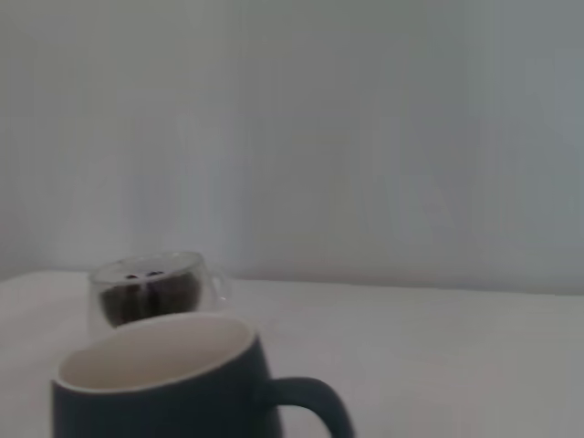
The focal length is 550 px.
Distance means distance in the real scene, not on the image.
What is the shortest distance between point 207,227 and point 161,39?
20.9 cm

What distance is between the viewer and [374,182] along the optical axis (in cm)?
55.0

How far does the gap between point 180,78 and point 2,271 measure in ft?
1.334

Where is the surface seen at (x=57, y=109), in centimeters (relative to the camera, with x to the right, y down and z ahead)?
(-28.5, -13.1, 66.0)

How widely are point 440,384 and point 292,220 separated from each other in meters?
0.268

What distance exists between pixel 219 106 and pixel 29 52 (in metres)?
0.252

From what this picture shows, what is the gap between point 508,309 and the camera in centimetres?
48.3

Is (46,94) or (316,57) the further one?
(46,94)

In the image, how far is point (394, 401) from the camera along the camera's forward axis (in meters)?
0.356

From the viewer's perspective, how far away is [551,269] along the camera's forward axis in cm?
50.7

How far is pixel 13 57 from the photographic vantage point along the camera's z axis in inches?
26.15

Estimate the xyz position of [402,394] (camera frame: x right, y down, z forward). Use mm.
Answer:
(68, 114, 364)

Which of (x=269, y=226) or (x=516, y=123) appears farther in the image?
(x=269, y=226)

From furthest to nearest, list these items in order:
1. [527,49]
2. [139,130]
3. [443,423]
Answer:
[139,130] → [527,49] → [443,423]

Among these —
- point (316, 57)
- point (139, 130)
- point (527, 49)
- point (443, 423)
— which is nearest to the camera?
point (443, 423)

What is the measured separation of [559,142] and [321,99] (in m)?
0.218

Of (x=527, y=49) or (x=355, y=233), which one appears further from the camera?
(x=355, y=233)

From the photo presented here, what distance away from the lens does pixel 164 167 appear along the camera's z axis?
2.065ft

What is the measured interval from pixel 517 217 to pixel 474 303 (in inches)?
3.44

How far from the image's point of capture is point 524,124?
0.477 metres

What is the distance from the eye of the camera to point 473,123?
49.5 centimetres

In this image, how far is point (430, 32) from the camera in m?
0.486

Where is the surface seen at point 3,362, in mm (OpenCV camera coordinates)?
(-244, 118, 461)
